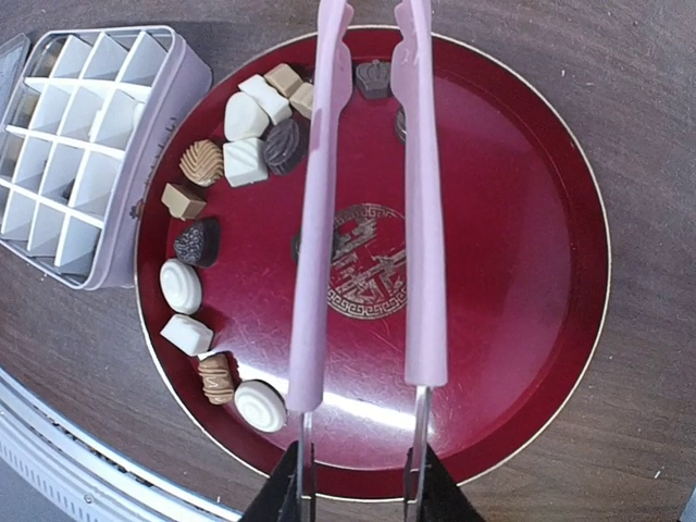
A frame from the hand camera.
If an object sitting exactly at the photo's centre swapped places with the red plate at (525, 225), which way would the red plate at (525, 225) move, right or left?
A: left
B: right
Answer:
A
To push the white compartment box at (144, 71) off the nearer of the photo's left and right edges, which side of it do I poke, left or right?
A: right
B: left
Answer:
A
